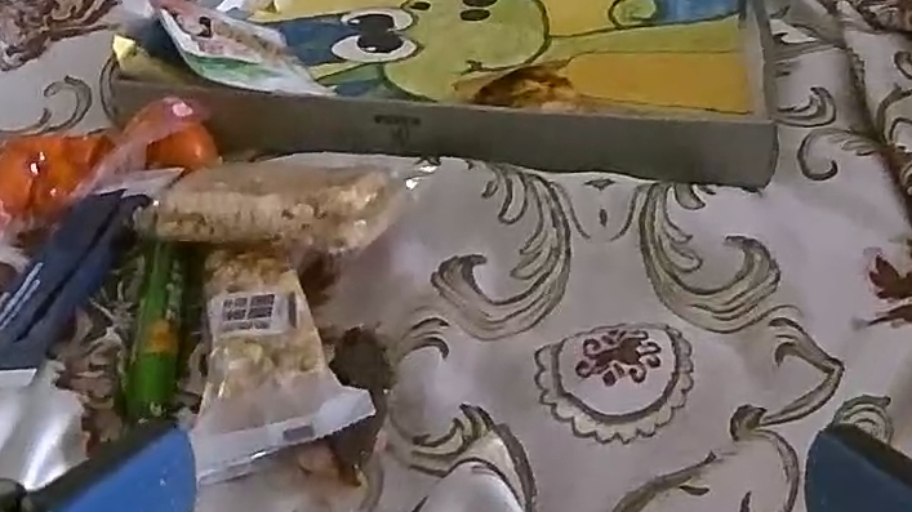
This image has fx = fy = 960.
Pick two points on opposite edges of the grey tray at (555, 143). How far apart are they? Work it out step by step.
True size ≈ 37.2 cm
Edges: (138, 31), (771, 78)
Size in pixels = √((771 - 138)² + (78 - 31)²) = 635 px
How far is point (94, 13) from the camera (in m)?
0.584
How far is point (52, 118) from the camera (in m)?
0.483
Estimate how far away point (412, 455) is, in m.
0.321
